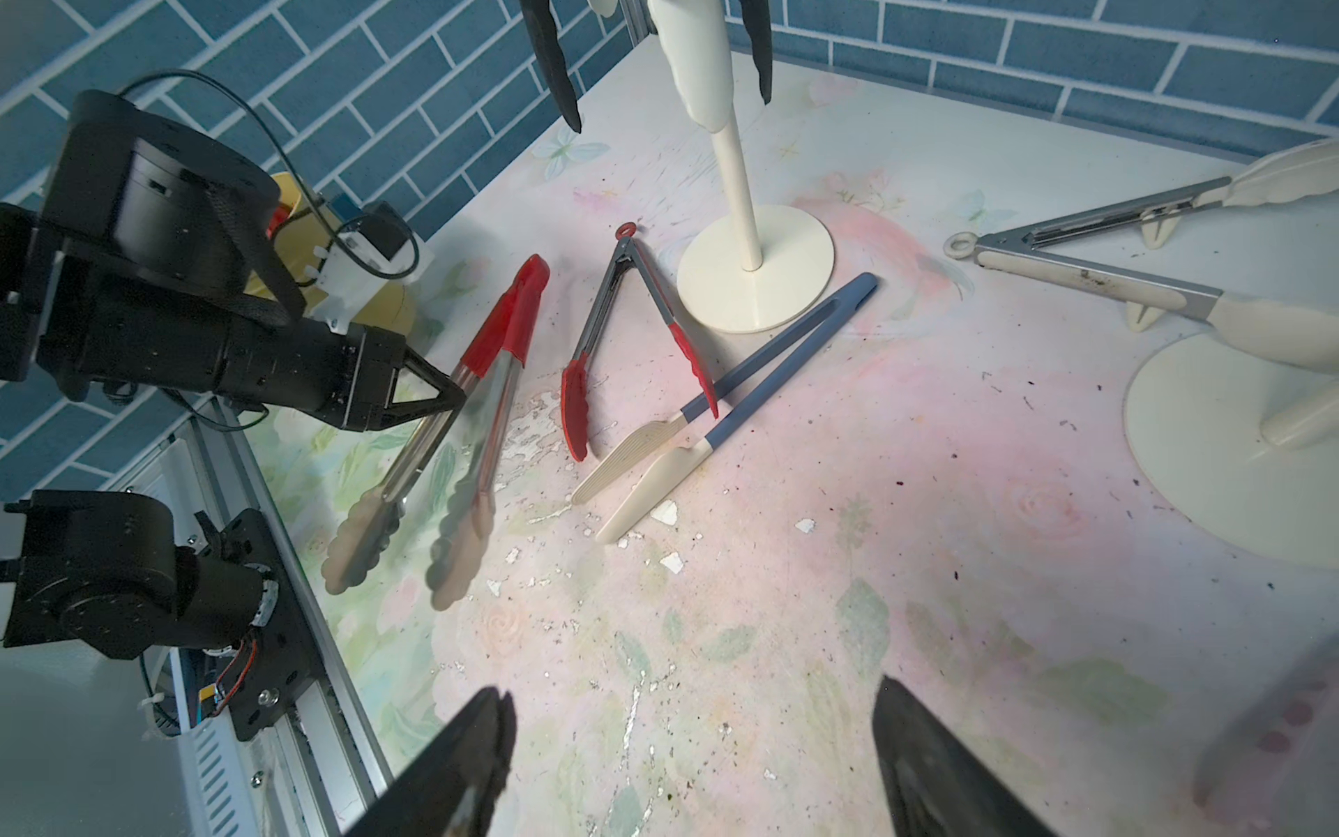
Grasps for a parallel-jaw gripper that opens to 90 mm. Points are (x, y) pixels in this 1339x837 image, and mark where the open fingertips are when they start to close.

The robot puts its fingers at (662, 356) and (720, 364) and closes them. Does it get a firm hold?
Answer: Yes

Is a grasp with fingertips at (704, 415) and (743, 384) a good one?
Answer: No

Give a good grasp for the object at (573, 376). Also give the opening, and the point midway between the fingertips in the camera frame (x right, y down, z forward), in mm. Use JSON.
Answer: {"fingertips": [[653, 345], [696, 320]], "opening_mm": 43, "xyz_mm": [-1, -82, 415]}

